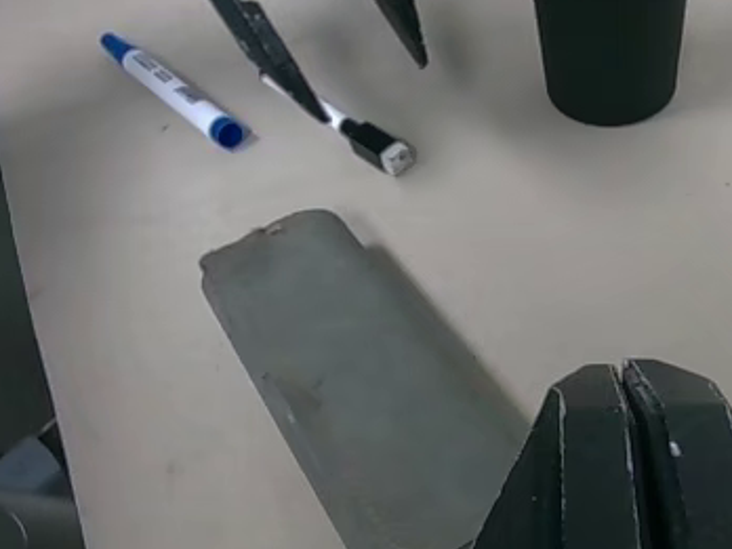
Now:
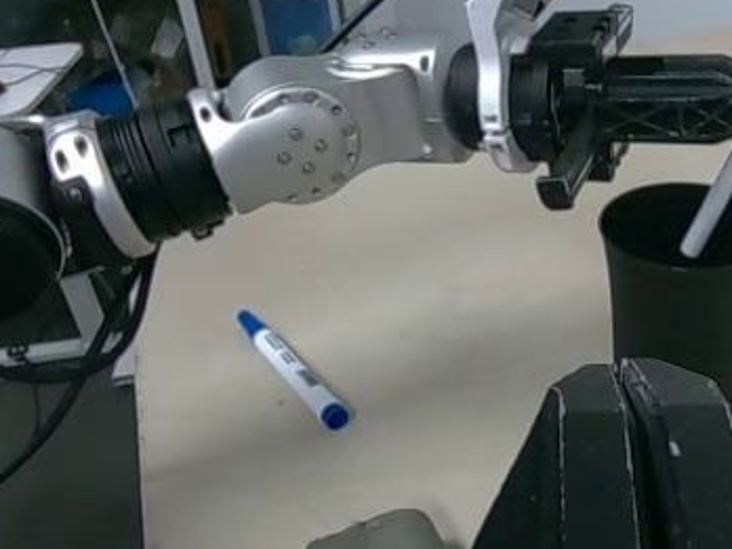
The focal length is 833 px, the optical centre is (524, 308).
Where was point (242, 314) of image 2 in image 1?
[106, 38]
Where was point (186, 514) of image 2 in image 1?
[69, 254]
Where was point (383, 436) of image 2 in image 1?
[285, 147]
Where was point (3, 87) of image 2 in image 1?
out of view
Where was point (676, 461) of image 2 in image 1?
on the gripper
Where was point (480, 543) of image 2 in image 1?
on the gripper
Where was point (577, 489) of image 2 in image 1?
on the gripper
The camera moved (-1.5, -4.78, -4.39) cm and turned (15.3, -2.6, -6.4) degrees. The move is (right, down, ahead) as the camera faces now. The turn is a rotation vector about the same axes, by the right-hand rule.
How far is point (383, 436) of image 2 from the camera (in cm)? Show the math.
Same point in image 1: (285, 147)
Lens distortion: small
With the camera's turn undone = (285, 147) rotated by (-15.3, 2.6, 6.4) degrees = (336, 349)
Parallax in y = 349 - 436 = -87 px
Pixels from centre = 349 - 308 = 41 px
Depth = (focal length × move down - pixels from centre × move ahead) / parallax = (833 × (-4.78) - 41 × (-4.39)) / (-87) = (-3981.74 - (-179.99)) / (-87) = -3801.75 / (-87) = 43.7 cm
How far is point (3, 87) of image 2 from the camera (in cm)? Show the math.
Same point in image 1: out of view, so can't triangulate
Depth ≈ 141.9 cm
